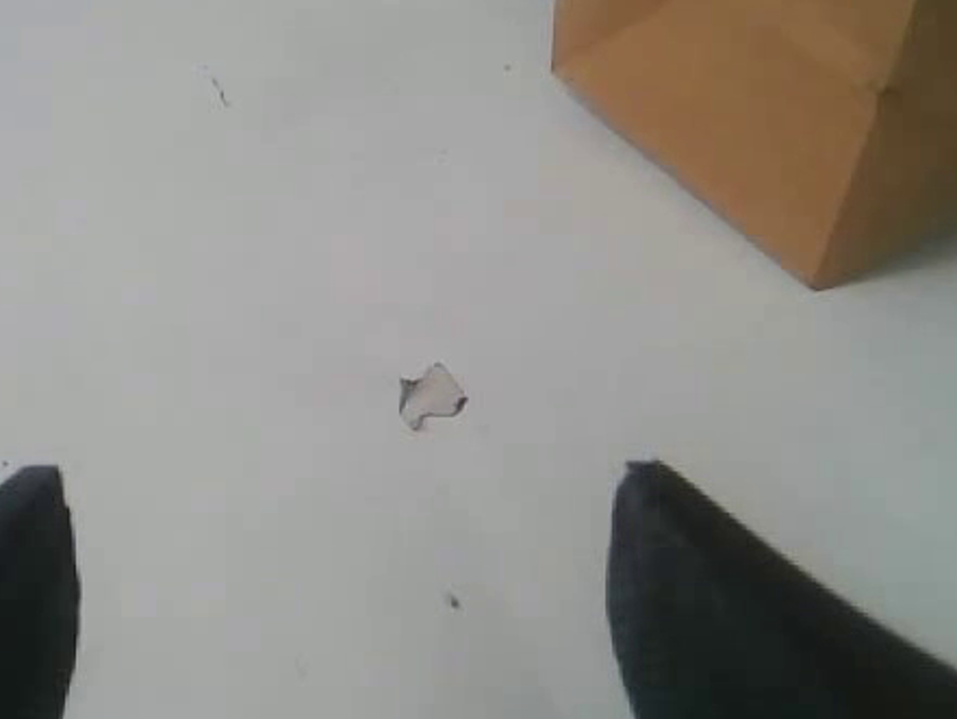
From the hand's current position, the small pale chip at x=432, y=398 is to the right.
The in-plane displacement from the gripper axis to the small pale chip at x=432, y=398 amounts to 3 centimetres to the right and 8 centimetres down.
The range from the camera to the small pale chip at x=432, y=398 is 32 centimetres.
